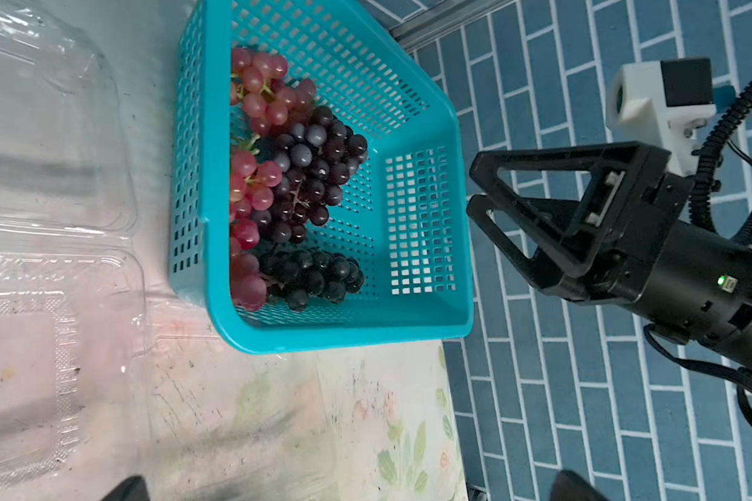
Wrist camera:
Along the approach direction, how far is the teal basket at x=272, y=4 past the fingertips (centimetres)? Round it. Spell it out.

Thirty centimetres

Distance and direction, both horizontal and vertical, from the gripper's aim to the teal basket at x=272, y=4 (centimetres)? Round it. Spell it out.

Six centimetres to the left; ten centimetres up

